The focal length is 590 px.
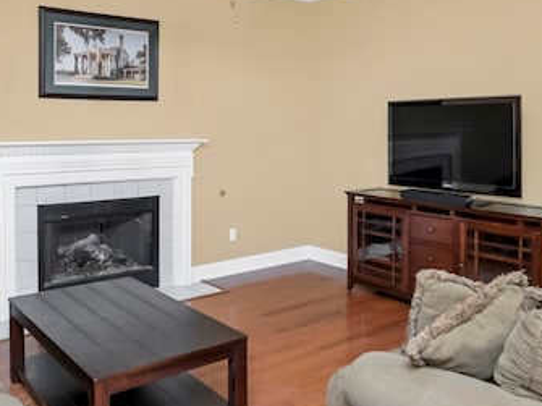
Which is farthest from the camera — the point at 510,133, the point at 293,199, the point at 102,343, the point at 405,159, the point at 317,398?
the point at 293,199

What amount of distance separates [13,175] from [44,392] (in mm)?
1766

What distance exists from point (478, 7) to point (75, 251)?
3.68 meters

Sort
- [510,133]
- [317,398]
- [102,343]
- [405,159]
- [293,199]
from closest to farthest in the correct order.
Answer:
[102,343] → [317,398] → [510,133] → [405,159] → [293,199]

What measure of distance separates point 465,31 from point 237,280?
283 centimetres

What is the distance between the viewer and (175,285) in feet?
16.6

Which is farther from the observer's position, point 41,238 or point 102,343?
point 41,238

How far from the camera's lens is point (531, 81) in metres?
4.30

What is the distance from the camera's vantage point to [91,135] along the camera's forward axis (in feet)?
14.8

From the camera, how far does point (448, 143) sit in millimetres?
4571

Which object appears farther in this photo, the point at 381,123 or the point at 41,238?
the point at 381,123

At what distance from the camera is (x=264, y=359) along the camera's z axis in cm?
360

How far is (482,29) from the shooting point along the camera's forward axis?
178 inches

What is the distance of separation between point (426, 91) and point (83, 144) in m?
2.82

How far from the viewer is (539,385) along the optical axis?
1.72m

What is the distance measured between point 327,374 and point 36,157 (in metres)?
2.54

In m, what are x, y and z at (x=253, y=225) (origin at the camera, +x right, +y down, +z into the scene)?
(-0.18, 0.21, 5.64)

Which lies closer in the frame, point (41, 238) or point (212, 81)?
point (41, 238)

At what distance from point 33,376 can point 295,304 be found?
2.09m

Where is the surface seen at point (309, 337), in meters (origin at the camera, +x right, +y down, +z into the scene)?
(0.25, 0.88, 3.98)

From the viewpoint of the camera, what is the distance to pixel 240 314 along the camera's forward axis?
14.5ft

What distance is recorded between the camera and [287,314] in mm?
4426

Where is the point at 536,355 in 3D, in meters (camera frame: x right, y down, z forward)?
(0.74, 0.42, 1.72)
